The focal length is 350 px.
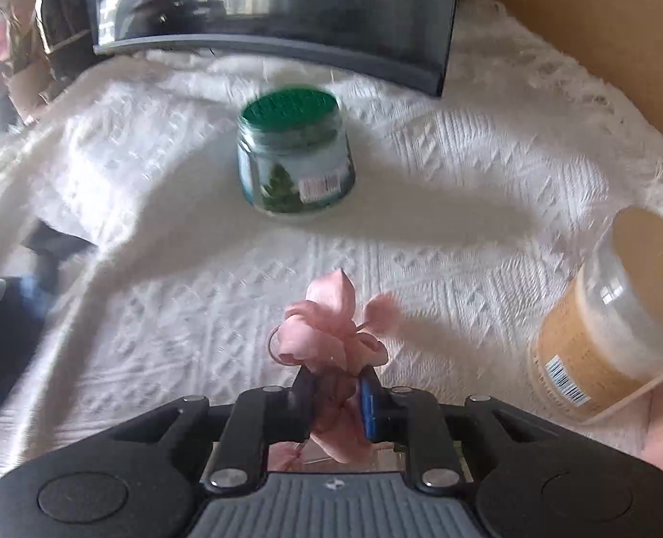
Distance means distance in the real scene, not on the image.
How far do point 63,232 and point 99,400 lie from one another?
202 millimetres

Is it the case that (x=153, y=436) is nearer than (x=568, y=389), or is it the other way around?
(x=153, y=436)

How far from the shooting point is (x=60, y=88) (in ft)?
2.097

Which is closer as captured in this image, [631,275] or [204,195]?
[631,275]

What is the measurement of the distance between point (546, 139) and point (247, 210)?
247 mm

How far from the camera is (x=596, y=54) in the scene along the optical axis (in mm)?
206

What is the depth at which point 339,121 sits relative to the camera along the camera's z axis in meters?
0.235

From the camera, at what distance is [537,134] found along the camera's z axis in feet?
0.780

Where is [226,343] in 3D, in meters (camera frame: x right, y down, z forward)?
(-0.066, 0.046, 0.215)

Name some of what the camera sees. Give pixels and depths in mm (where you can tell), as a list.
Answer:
- blanket (427, 290): 228 mm
- green-lidded glass jar (294, 155)
- pale lid (662, 275)
- small pink fabric pouch (330, 339): 129 mm

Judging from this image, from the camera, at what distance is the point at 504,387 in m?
0.184

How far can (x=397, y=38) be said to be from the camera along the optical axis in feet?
0.683

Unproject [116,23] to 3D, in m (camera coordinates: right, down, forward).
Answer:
(-0.375, -0.441, 0.434)

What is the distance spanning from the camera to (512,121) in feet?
0.808

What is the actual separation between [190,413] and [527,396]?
0.595 ft

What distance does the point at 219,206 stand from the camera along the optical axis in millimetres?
279

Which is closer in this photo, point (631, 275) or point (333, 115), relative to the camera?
point (631, 275)

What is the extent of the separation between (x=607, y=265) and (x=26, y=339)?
0.389 m
